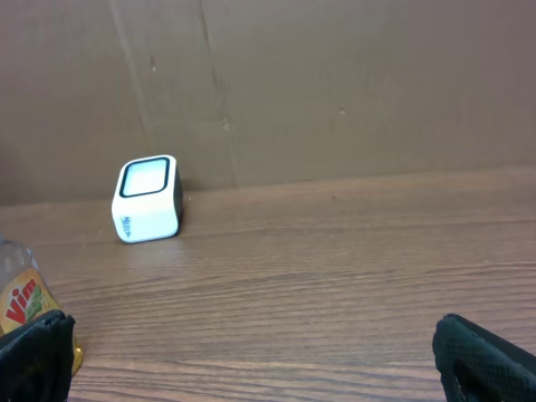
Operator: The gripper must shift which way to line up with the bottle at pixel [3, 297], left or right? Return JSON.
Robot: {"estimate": "left"}
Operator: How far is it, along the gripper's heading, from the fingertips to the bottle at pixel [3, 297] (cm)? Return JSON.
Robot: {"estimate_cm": 14.1}
